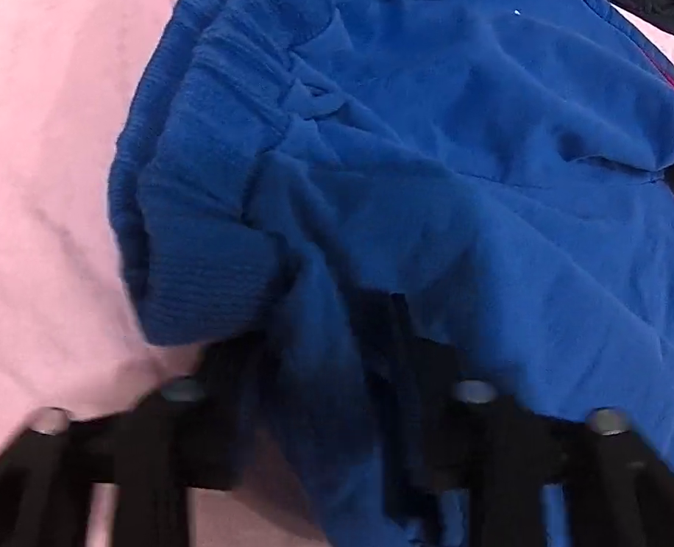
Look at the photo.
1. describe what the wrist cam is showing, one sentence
A blue garment with a ribbed, gathered band lies on a pink cloth, with blurry dark gripper fingers at the bottom of the view.
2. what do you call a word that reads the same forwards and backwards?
A palindrome
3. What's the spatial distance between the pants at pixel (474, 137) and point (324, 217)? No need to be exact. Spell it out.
seven centimetres
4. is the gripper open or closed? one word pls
Open
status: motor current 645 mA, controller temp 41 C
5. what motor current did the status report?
The motor current was 645 mA.
